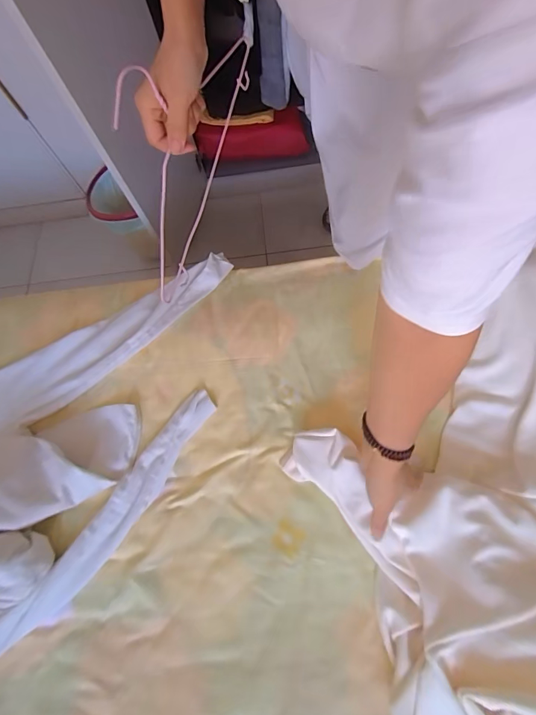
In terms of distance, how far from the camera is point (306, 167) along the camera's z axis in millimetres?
1188

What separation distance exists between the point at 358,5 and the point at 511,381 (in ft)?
1.706

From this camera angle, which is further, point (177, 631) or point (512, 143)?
point (177, 631)

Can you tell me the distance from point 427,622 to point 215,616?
261mm

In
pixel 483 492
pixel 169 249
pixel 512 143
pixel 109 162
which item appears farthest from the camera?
pixel 169 249

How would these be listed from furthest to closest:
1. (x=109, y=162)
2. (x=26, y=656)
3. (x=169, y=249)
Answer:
(x=169, y=249) → (x=109, y=162) → (x=26, y=656)

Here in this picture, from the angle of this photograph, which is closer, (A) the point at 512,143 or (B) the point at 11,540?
(A) the point at 512,143

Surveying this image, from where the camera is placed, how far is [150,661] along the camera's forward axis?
538 millimetres

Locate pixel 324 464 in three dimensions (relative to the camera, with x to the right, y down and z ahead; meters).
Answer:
(0.081, 0.141, 0.555)

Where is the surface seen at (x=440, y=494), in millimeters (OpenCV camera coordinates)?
(229, 173, 522)

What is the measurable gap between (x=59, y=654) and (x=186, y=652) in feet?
0.536

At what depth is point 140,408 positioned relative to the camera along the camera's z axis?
24.81 inches

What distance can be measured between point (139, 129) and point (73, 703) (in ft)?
3.052

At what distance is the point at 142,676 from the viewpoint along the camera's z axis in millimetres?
532

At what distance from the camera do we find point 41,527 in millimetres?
588

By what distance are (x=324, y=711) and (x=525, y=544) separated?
0.998ft

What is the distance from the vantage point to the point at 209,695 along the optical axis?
52.0cm

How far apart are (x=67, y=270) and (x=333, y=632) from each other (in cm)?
127.7

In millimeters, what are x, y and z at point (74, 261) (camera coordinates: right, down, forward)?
(-674, -352, 1336)

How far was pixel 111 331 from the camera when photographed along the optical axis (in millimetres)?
660

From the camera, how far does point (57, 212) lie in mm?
1345

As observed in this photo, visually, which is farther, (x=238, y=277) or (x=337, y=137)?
(x=238, y=277)

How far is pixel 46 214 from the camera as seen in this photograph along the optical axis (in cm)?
131.8
